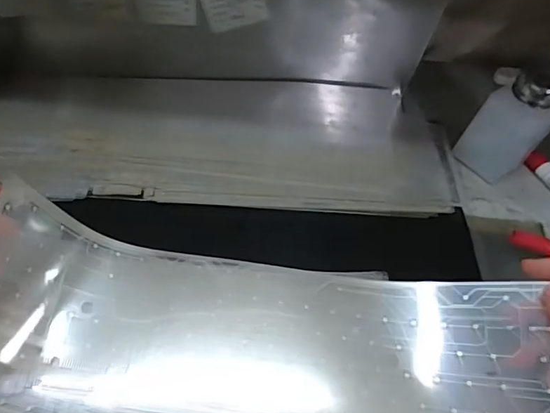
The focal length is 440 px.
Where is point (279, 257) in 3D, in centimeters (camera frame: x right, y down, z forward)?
(0.3, 8.8, 75.0)

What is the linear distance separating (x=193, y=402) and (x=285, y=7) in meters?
0.380

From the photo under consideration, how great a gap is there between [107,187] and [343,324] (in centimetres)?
25.1

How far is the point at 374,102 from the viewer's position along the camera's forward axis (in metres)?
0.589

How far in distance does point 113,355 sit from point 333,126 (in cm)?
43.0

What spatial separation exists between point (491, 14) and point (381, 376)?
513 mm

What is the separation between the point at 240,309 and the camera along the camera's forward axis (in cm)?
31.7

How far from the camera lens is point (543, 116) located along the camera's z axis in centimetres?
45.4

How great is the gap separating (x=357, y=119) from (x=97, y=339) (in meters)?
0.433

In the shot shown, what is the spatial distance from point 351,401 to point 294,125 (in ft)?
1.368

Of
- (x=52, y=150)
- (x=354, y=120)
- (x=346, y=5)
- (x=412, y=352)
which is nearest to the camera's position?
(x=412, y=352)

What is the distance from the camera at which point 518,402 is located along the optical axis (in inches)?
11.57

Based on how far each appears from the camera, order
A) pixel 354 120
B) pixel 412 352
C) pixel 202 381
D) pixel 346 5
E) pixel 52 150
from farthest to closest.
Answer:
pixel 354 120 → pixel 346 5 → pixel 52 150 → pixel 412 352 → pixel 202 381

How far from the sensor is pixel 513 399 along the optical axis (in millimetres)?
296

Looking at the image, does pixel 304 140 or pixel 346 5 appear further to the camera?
pixel 304 140

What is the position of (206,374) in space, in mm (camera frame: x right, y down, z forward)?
(-47, 114, 286)

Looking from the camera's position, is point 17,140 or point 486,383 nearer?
point 486,383

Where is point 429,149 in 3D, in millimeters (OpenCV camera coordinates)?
(150, -53, 491)

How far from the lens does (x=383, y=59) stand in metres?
0.526

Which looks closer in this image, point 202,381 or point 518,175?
point 202,381

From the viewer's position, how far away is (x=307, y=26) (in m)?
0.492

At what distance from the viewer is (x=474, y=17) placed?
640 mm

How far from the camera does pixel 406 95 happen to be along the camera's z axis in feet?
1.872
